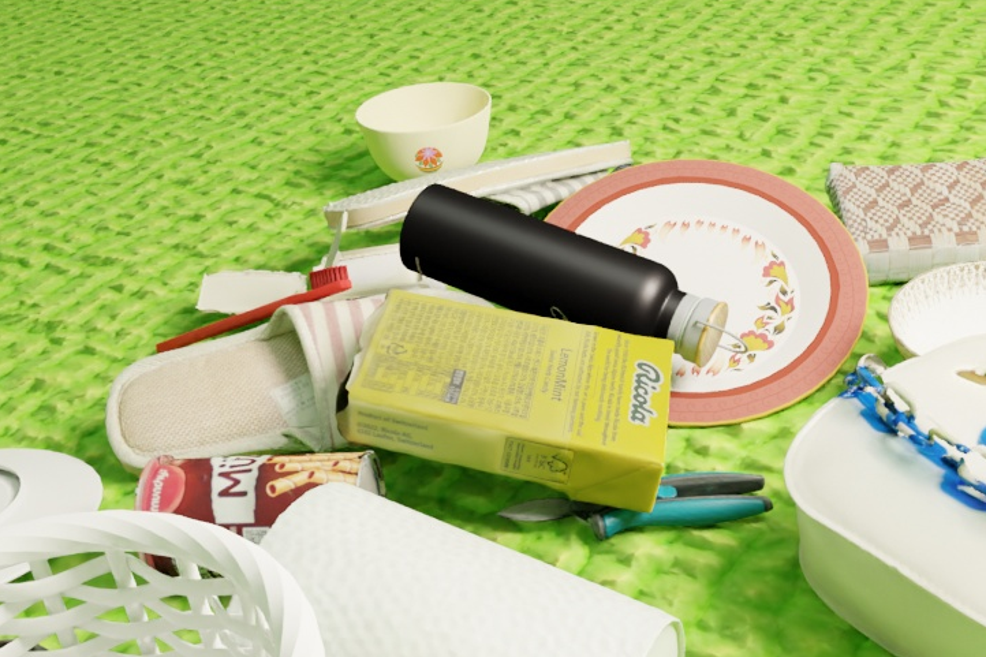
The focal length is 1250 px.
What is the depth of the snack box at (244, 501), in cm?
67.8
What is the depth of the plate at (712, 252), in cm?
83.7
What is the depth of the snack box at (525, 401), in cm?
71.1
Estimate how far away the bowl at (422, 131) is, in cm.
110.3
